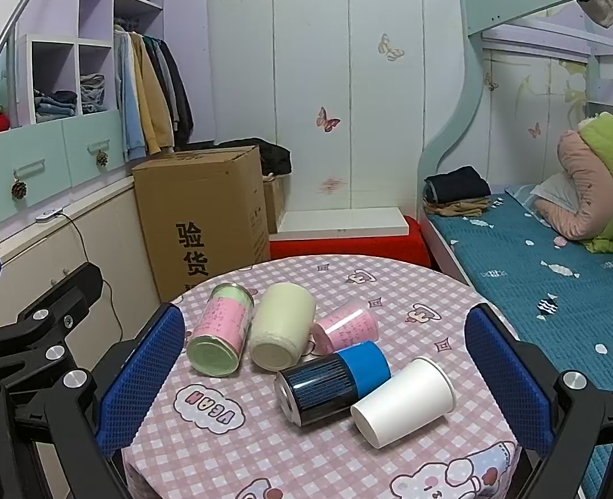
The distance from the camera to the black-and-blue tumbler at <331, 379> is 33.2 cm.
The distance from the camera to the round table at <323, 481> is 27.9 cm.
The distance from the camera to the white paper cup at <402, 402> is 29.8 cm.
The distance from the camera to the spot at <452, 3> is 140.1 cm.
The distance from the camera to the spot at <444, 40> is 149.9 cm.
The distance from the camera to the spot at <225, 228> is 124.6 cm.
